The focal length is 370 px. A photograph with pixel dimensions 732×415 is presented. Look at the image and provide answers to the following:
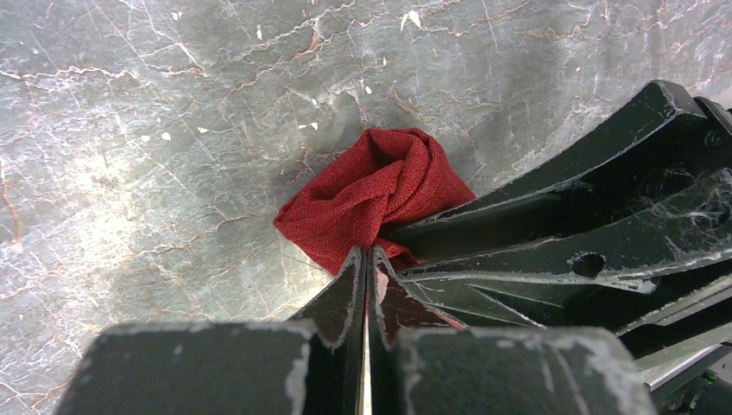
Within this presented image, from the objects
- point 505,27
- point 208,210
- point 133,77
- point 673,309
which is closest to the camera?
point 673,309

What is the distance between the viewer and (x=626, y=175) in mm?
132

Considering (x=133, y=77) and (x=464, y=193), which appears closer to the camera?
(x=133, y=77)

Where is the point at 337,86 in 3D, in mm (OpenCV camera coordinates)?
(-16, -56, 171)

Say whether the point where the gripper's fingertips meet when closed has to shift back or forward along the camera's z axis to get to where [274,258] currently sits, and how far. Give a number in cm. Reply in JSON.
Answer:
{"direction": "forward", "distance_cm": 2.6}

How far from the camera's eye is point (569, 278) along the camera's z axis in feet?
0.39

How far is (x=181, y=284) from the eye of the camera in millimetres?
160

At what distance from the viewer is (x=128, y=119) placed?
0.457 ft

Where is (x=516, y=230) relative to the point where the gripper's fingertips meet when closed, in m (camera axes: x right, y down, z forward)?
(0.062, -0.010, 0.006)

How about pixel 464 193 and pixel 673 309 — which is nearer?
pixel 673 309

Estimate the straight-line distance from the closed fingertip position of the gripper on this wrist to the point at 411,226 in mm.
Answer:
25

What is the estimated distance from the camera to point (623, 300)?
0.12 metres

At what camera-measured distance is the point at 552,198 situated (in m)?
0.14

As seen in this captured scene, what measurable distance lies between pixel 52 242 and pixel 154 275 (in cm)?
3.6

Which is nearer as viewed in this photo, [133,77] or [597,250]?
[597,250]

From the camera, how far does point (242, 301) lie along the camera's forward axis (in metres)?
0.17

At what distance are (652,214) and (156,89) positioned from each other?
174 millimetres

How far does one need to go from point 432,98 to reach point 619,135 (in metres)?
0.09

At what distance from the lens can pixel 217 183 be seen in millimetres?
157

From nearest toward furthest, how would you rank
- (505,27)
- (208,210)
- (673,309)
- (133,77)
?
(673,309) < (133,77) < (208,210) < (505,27)

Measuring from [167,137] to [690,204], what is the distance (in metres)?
0.18

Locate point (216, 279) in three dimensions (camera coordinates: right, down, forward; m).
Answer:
(-0.070, 0.032, 0.166)

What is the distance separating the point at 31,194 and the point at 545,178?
0.19 m

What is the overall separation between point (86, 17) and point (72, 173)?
0.06 metres

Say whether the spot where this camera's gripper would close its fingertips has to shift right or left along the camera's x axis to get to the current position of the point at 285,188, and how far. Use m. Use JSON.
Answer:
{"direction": "left", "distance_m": 0.038}

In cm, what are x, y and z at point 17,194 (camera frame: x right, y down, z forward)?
(-12.5, -0.5, 13.0)

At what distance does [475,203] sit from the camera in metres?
0.15
